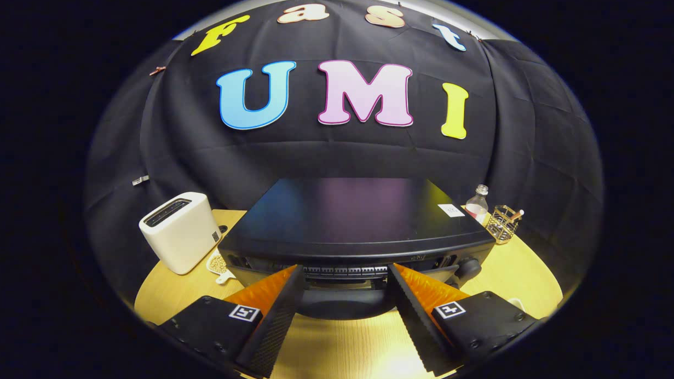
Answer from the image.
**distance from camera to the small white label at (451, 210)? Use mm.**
219

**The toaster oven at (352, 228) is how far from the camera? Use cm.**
19.4

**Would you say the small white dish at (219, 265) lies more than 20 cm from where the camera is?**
Yes

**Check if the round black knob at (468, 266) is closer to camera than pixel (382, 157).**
Yes

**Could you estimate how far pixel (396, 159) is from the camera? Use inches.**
27.1

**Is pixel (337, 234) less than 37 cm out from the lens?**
Yes

